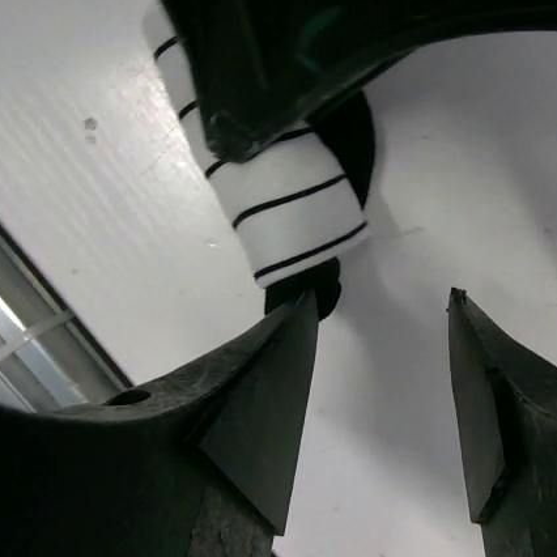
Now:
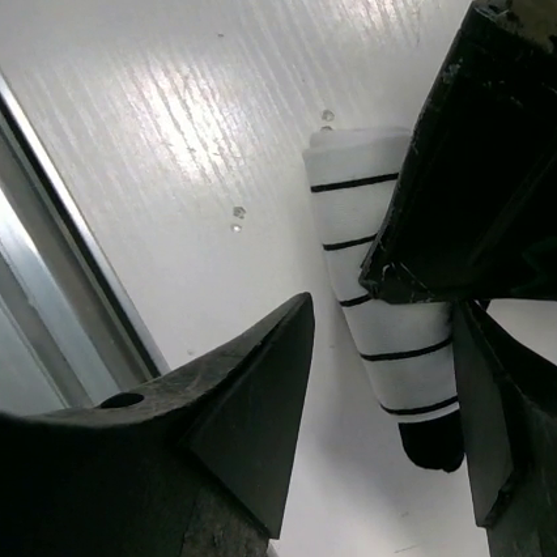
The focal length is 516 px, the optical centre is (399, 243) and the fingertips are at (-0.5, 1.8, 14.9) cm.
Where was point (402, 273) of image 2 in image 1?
[227, 121]
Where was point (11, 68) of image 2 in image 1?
out of view
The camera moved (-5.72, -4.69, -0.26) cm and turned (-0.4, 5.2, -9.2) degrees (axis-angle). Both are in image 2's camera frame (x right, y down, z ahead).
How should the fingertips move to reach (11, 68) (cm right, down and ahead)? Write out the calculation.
In image 1: out of view, so can't triangulate
Depth ≈ 15.3 cm
Right of the camera ≈ -11.7 cm
Down from the camera ≈ -5.3 cm
Offset = (right, down, depth) - fingertips = (-11.7, -5.3, 15.3) - (-0.5, 1.8, 14.9) = (-11.2, -7.1, 0.4) cm
Between the fingers? no
